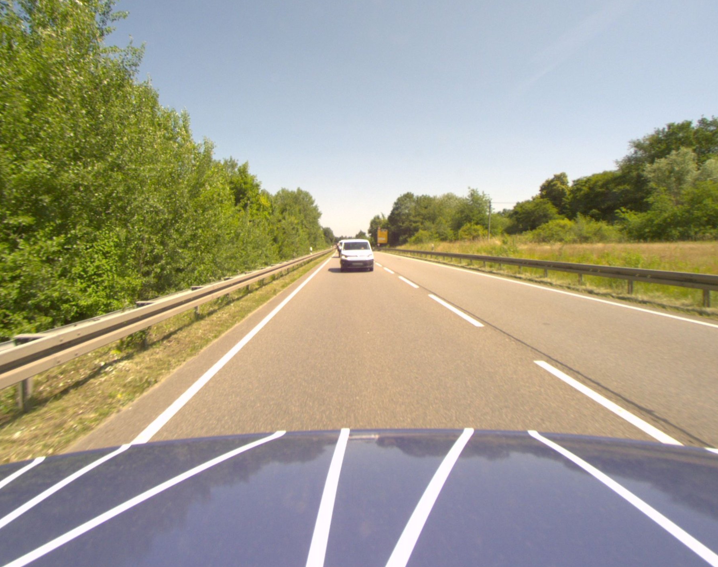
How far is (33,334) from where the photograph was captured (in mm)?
5296

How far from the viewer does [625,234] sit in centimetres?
3812

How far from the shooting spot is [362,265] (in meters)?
20.9

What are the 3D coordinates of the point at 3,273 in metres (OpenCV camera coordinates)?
(-5.12, -0.15, 5.08)

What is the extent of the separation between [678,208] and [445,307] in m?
39.9

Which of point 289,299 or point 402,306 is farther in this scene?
point 289,299

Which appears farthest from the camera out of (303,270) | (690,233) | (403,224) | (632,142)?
(403,224)

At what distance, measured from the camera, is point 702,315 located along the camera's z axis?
7.41 metres

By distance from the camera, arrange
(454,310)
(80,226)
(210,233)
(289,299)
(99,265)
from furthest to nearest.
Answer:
(210,233)
(289,299)
(454,310)
(99,265)
(80,226)

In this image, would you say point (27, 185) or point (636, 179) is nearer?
point (27, 185)

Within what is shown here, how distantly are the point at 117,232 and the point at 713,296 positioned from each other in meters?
13.2

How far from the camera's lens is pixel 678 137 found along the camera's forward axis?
47.3 metres

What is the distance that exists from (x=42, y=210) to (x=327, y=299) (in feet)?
23.6

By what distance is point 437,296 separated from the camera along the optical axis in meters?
10.8

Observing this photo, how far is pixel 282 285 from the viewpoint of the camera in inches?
566

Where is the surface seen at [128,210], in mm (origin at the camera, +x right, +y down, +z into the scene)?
(-5395, -1702, 8179)

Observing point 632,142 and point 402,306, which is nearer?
point 402,306

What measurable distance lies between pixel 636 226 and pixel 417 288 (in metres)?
36.9

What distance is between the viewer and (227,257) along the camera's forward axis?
1388cm

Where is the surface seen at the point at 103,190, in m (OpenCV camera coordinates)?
(-4.89, -1.78, 6.65)

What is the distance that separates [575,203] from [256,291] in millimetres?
75096

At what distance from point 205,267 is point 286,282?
3.71 metres

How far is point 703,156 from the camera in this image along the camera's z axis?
47282mm
